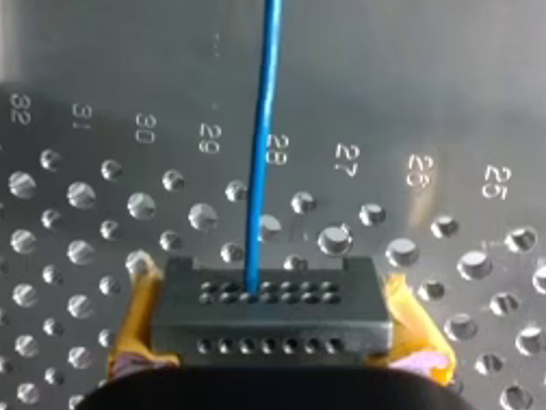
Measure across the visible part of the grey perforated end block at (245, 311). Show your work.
Physical size ≈ 3.9 cm
Edge pixels: (157, 311), (386, 311)
Size in the image = 386 - 157 = 229 px
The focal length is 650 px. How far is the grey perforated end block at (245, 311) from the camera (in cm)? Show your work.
Depth = focal length · physical size / size in the image = 650 · 3.9 / 229 = 11.1 cm
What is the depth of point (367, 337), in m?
0.11
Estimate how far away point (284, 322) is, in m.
0.11
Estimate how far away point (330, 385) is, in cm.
7.9
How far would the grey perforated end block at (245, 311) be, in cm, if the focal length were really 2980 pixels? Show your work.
Depth = focal length · physical size / size in the image = 2980 · 3.9 / 229 = 50.8 cm
